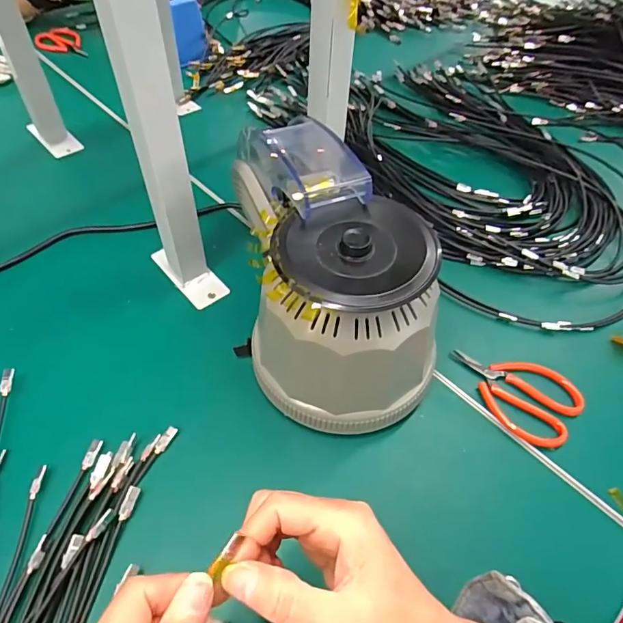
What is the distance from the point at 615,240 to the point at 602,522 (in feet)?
1.125

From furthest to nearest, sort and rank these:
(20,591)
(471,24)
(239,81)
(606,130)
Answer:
(471,24) → (239,81) → (606,130) → (20,591)

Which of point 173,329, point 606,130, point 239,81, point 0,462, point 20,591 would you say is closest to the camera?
point 20,591

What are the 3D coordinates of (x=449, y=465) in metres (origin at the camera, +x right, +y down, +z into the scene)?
(0.113, 0.126, 0.388)

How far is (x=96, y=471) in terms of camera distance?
362 millimetres

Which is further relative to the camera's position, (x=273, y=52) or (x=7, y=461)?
(x=273, y=52)

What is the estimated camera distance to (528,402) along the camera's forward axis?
41.6cm

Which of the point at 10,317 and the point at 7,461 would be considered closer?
the point at 7,461

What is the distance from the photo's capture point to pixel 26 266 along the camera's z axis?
1.670 ft

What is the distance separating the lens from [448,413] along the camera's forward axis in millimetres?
410

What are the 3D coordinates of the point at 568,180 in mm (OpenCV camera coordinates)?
(325, -167, 601)

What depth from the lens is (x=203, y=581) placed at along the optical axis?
0.208 metres

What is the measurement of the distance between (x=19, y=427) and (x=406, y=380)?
12.72 inches

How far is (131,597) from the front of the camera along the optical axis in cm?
19.8

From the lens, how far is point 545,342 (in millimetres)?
474

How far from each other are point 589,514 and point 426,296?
0.210 meters

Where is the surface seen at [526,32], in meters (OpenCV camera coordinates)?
(0.381, -0.495, 0.841)

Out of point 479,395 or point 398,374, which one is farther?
point 479,395

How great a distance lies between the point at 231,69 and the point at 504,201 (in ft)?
1.665

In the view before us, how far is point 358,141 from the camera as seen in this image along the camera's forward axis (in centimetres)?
65.1

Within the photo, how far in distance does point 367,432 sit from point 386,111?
514 millimetres

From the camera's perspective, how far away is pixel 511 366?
1.415 ft

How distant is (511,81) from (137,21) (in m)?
0.699
